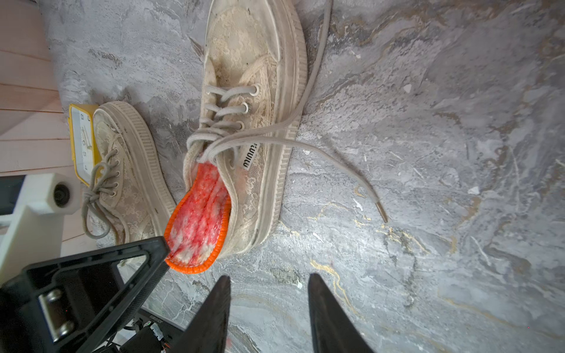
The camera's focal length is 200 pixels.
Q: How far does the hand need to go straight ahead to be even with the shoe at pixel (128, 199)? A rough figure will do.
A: 18 centimeters along the approach axis.
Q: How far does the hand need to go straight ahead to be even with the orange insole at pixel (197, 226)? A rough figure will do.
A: 7 centimeters along the approach axis.
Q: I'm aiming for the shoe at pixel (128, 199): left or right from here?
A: Looks like left.
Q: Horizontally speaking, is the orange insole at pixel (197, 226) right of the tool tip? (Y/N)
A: N
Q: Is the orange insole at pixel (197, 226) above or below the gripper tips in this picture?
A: In the picture, the orange insole at pixel (197, 226) is above the gripper tips.
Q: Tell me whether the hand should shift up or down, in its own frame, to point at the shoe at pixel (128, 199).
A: In the gripper frame, pointing straight at the shoe at pixel (128, 199) requires the gripper to move down.
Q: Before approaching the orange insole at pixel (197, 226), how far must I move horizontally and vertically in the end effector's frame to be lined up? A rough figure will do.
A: Shift 7 centimeters to the left and 3 centimeters down.
